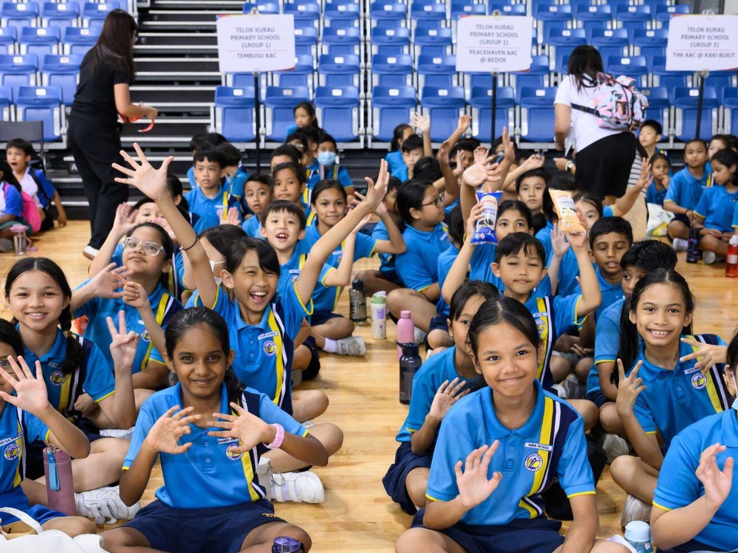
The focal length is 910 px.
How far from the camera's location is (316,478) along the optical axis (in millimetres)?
2962

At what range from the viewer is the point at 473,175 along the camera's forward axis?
3.94 m

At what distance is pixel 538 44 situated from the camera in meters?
9.98

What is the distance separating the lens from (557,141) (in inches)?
215

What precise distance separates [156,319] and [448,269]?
1428 millimetres

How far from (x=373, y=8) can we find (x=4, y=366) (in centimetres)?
918

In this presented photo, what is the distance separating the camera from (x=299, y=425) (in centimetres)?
260

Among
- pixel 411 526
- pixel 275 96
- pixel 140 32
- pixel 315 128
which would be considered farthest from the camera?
pixel 140 32

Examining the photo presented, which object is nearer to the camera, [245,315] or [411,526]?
[411,526]

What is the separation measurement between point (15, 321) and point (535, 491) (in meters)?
1.73

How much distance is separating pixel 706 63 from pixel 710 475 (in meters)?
6.04

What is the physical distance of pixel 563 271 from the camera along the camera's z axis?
398 centimetres

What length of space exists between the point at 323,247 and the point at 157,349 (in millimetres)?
710

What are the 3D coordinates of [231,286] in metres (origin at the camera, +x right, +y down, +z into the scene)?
(-0.49, 0.03, 3.25)

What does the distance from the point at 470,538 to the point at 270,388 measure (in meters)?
1.11

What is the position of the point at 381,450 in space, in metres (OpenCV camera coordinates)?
(0.05, 0.65, 3.37)

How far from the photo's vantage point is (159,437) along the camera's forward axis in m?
2.24

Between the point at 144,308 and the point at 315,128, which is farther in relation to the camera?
the point at 315,128

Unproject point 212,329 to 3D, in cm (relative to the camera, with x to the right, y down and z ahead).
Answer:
(-41, 14, 242)

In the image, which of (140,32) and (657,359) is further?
(140,32)

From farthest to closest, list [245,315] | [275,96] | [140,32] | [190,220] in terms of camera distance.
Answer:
[140,32], [275,96], [190,220], [245,315]

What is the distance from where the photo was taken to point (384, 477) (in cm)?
290

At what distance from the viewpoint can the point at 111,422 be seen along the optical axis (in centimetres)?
317
